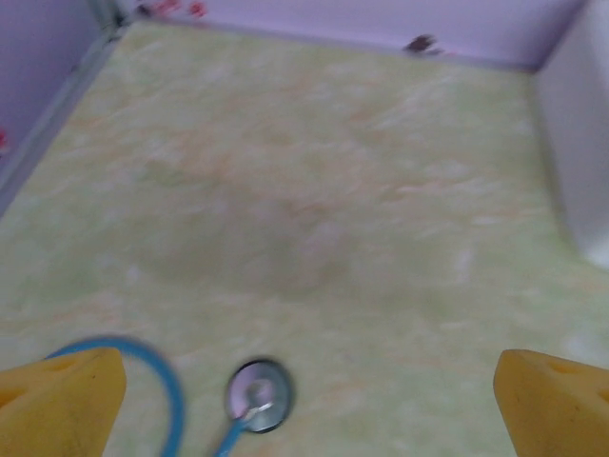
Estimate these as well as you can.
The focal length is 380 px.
TCP advance needed to reach the stethoscope near x=258, y=395 = 9.4 centimeters
sideways alignment to the stethoscope near x=258, y=395 = 3.4 centimeters to the left
Image-frame vertical shift to point the jaws at the stethoscope near x=258, y=395 = Down
